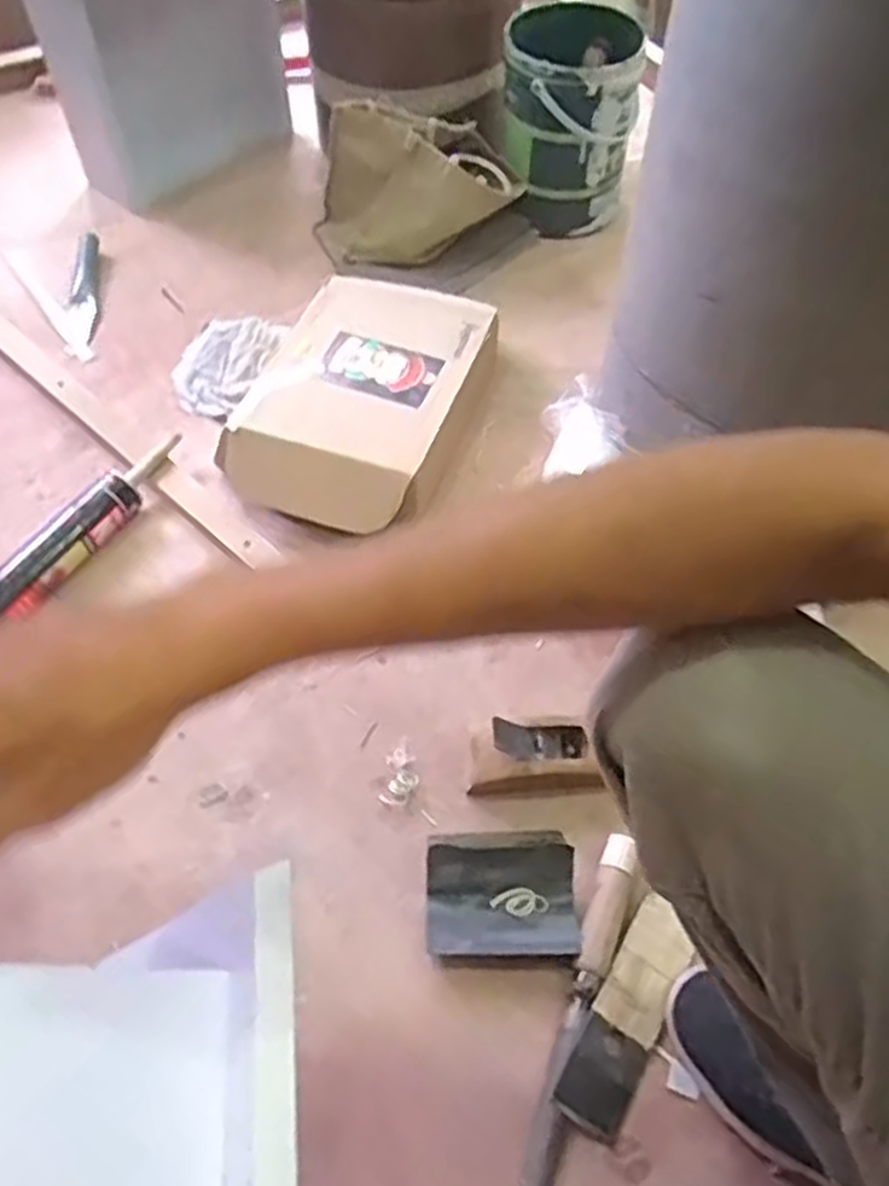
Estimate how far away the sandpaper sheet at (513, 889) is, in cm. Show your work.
Opposite edges: (425, 899), (575, 899)
Actual span ≈ 11.5 cm
Span in pixels = 575 − 425 = 150 px
Focal length ≈ 860 px
Distance from the camera = focal length × actual span / span in pixels = 860 × 11.5 / 150 = 65.9 cm
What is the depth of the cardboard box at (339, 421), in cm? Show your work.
Opposite edges: (413, 286), (301, 520)
Actual span ≈ 28.0 cm
Span in pixels = √((413 − 301)² + (520 − 286)²) = 259 px
Distance from the camera = focal length × actual span / span in pixels = 860 × 28.0 / 259 = 93.0 cm
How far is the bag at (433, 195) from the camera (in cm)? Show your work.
Opposite edges: (324, 188), (524, 188)
Actual span ≈ 25.1 cm
Span in pixels = 524 − 324 = 200 px
Distance from the camera = focal length × actual span / span in pixels = 860 × 25.1 / 200 = 107.9 cm
